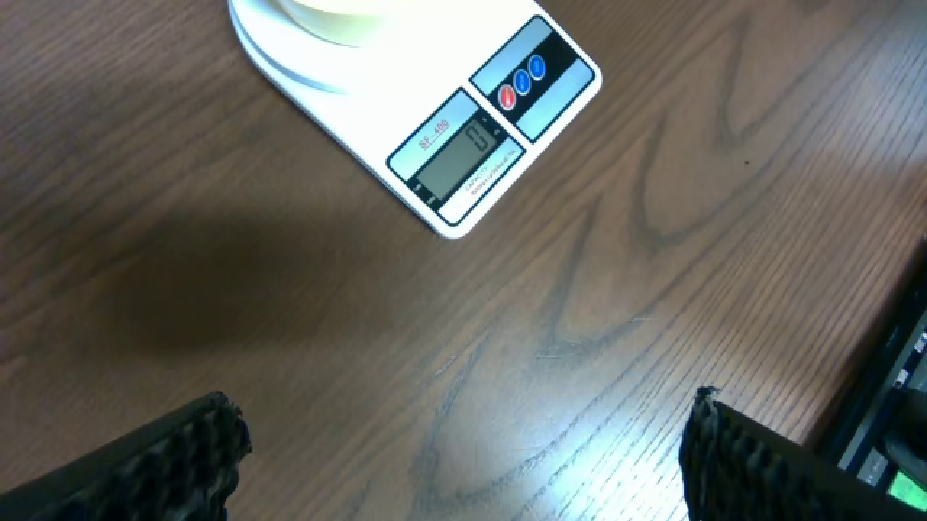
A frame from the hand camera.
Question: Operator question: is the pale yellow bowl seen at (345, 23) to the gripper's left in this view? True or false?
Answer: true

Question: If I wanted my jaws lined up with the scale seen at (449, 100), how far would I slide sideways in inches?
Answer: 0.4 to the left

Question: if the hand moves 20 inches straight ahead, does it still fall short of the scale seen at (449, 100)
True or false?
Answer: false

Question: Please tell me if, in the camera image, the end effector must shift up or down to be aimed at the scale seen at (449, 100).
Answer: up

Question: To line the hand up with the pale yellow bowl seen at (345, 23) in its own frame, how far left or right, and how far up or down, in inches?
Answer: 2.4 to the left, then 3.0 up

